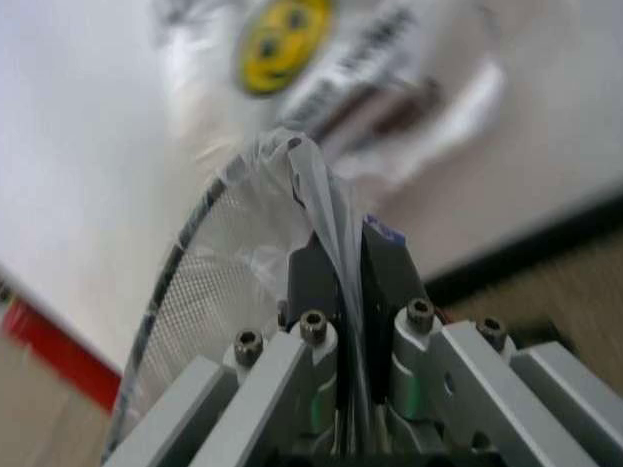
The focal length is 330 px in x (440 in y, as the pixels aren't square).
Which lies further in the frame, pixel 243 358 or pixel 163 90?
pixel 163 90

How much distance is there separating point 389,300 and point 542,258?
42.7 centimetres

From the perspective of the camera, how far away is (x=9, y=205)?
0.57m

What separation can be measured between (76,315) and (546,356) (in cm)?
88.8

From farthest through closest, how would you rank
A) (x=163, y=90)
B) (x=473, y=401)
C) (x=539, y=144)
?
(x=163, y=90) > (x=539, y=144) > (x=473, y=401)

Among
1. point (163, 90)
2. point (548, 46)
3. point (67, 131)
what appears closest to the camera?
point (548, 46)

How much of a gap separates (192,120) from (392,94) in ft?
0.72

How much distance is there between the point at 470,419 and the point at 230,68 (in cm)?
32.8

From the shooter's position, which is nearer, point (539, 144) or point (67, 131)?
point (539, 144)

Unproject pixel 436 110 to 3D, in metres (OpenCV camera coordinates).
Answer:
(0.130, -0.096, 0.341)

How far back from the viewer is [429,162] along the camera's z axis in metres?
0.36

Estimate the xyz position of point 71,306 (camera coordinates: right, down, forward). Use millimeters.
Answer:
(-539, 123, 707)

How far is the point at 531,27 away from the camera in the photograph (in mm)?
300

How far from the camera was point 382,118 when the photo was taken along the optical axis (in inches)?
13.70

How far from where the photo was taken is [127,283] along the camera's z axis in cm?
62.6

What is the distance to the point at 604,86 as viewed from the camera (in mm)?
319

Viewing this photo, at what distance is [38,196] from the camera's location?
1.804 feet

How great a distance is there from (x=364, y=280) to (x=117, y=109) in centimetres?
45.2

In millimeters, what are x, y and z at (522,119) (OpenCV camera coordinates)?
(224, -91, 347)

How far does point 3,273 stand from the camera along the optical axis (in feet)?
2.29

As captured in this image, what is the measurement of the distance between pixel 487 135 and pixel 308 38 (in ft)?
0.69

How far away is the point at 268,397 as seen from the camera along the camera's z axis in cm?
6.5

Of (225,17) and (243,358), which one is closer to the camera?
(243,358)
